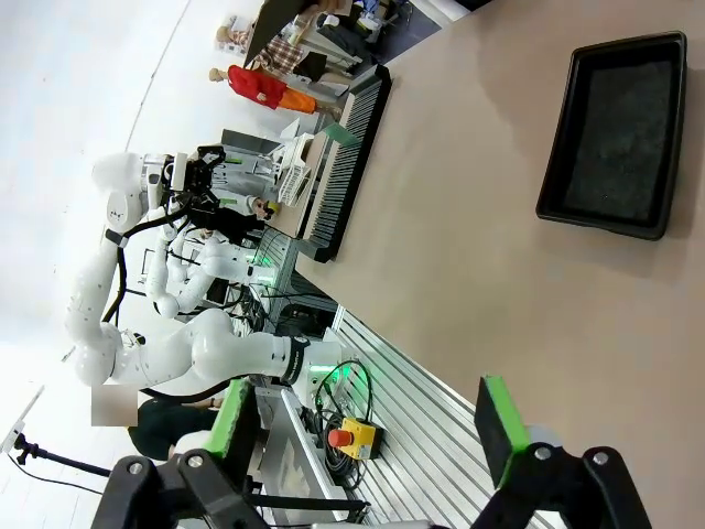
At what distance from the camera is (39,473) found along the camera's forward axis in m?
2.117

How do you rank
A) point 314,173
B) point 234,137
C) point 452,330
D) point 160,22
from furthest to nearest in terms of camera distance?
point 160,22
point 234,137
point 314,173
point 452,330

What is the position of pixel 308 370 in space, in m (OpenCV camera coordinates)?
(-0.117, 0.252, 1.003)

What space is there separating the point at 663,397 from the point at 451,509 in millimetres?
450

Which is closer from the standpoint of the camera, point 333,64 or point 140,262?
point 333,64

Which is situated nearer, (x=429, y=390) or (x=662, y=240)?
(x=662, y=240)

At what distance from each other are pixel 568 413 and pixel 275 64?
14.416 ft

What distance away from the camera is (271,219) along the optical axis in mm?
2595

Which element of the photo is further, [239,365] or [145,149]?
[145,149]

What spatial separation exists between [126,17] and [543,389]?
5.846 metres

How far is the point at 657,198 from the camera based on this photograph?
0.241 meters

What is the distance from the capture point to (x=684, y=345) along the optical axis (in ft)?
0.683

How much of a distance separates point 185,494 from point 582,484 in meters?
0.108

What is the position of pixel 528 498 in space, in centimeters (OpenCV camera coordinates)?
(4.3, 5.6, 8.1)

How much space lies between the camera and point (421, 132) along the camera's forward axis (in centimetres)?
66.8

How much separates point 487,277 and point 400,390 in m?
0.430

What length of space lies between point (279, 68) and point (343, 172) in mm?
3624

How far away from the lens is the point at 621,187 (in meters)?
0.274

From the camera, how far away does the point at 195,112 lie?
4.658 metres

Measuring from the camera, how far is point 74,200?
430.9 centimetres

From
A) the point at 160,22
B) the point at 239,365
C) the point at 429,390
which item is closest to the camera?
the point at 429,390

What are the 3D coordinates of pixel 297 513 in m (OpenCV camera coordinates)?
(-0.148, 0.630, 0.906)

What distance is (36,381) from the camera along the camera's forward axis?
312.4 centimetres
